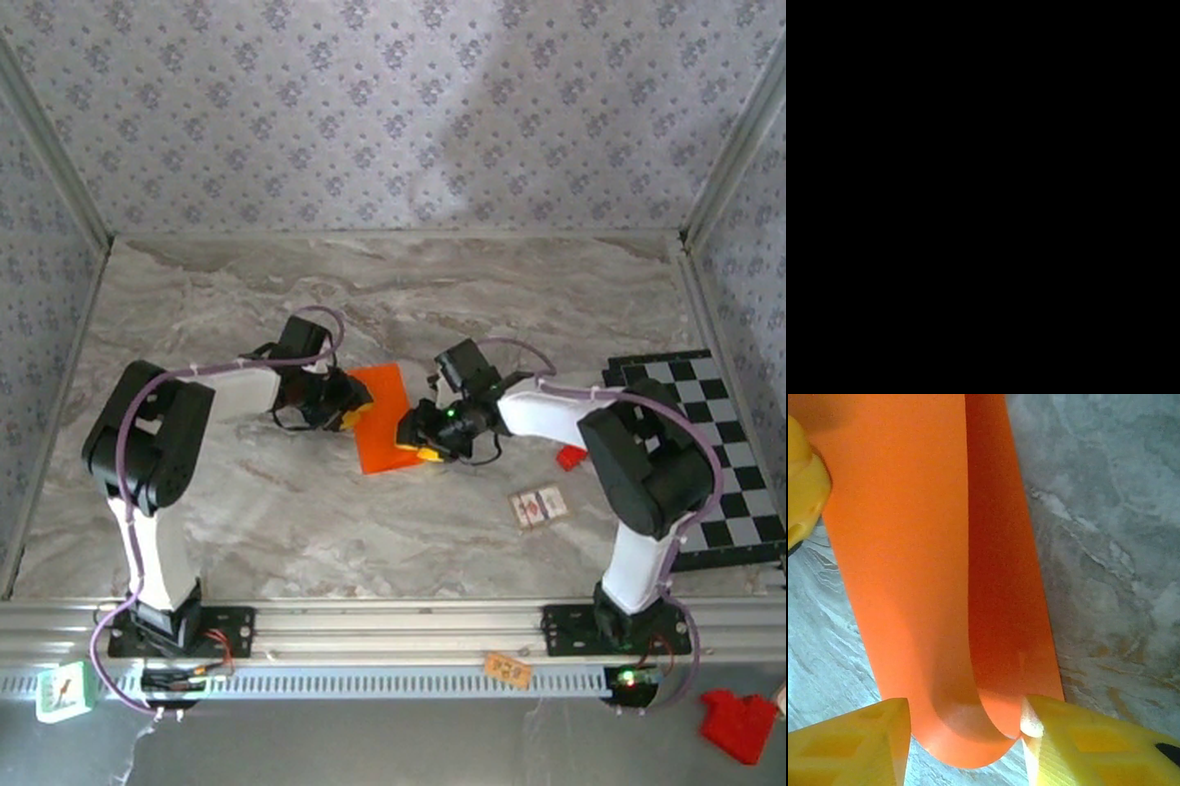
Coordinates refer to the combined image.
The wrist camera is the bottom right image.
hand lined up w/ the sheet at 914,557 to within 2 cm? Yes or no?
No
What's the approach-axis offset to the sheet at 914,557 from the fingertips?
32 mm
